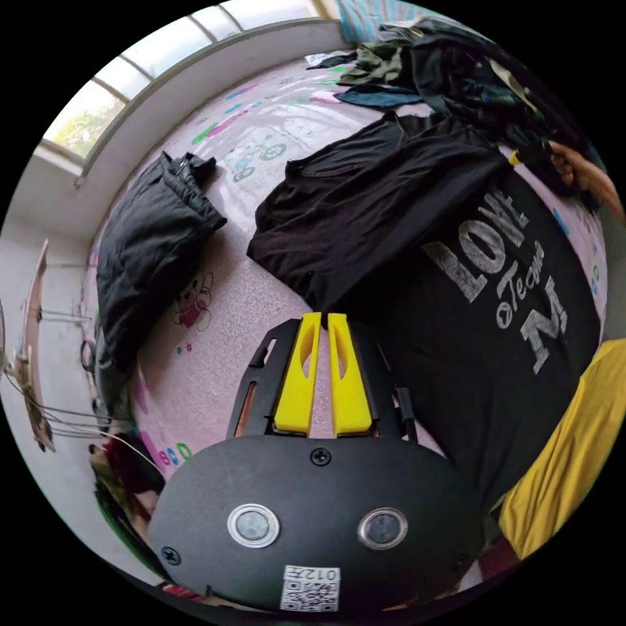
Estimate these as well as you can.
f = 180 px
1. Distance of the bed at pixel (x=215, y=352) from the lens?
0.274 metres
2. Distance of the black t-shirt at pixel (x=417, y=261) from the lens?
0.216 metres
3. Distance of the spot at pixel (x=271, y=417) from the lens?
0.064 metres
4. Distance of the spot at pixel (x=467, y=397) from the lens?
0.179 metres
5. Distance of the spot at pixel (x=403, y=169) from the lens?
0.219 metres
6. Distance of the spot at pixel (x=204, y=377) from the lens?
0.277 metres
